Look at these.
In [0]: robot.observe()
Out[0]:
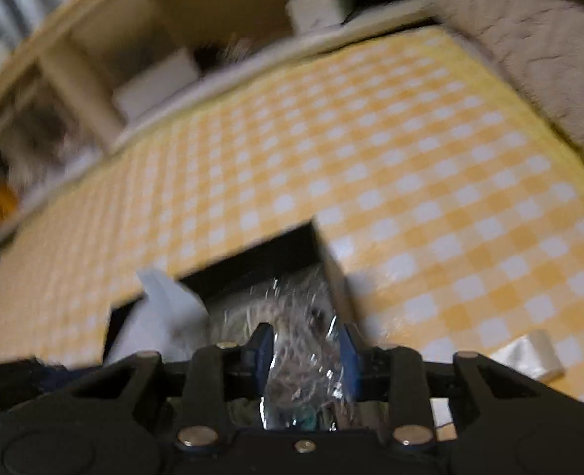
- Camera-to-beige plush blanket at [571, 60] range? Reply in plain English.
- I'd estimate 23.5 centimeters.
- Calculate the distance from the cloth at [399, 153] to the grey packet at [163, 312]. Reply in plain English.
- The distance is about 27.0 centimeters.
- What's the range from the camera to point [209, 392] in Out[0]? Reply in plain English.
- It's about 7.1 centimeters away.
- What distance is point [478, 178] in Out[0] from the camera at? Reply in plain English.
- Approximately 29.3 centimeters.
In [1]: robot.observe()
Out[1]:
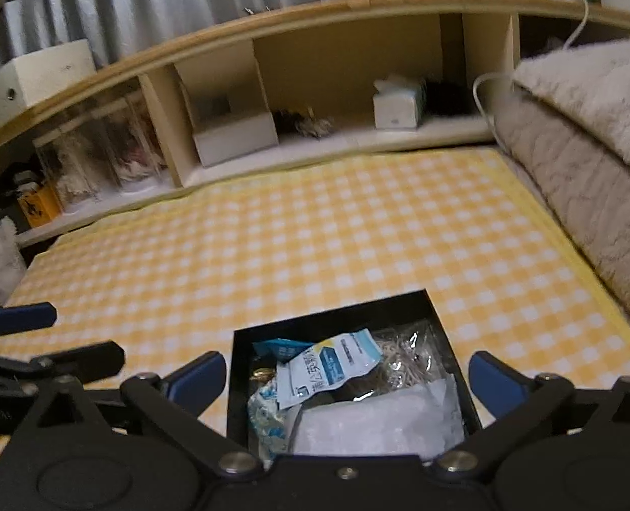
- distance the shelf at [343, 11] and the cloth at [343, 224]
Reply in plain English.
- My estimate is 36.7 centimeters.
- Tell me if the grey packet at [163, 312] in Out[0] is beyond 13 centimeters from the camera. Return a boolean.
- True
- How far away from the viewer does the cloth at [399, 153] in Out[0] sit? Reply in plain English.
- I'd estimate 34.9 centimeters.
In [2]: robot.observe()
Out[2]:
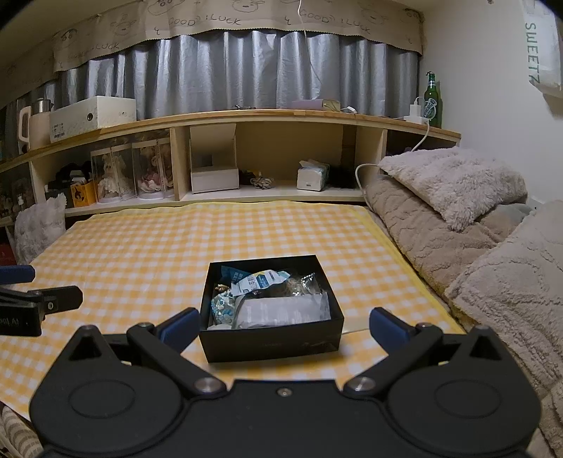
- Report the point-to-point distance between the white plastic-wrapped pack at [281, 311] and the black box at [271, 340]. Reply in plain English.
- Just about 4.7 centimeters.
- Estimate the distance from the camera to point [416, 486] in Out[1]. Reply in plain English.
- Depth: 4.9 centimeters.
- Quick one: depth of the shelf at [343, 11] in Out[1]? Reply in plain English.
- 53.8 centimeters, roughly.
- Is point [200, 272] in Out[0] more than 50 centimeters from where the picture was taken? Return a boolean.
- False
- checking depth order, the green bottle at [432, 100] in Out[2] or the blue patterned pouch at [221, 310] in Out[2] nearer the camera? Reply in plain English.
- The blue patterned pouch, it seems.
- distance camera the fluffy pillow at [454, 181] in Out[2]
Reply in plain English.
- 54.3 centimeters from the camera.
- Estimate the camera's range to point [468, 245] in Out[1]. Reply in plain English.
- It's 47.8 centimeters away.
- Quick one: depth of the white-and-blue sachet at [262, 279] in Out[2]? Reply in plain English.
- Depth: 43.3 centimeters.
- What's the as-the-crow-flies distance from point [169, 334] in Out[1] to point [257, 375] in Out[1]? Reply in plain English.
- roughly 18.0 centimeters
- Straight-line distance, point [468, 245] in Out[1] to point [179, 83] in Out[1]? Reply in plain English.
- They're about 66.0 centimeters apart.
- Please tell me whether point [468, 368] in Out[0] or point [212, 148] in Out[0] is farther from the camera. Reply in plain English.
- Point [212, 148] in Out[0], by depth.
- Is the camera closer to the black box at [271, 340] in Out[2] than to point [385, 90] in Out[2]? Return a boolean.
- True
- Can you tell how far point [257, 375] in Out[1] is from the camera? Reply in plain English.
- That's 35.0 centimeters.
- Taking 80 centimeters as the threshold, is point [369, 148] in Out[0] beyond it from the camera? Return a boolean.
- False
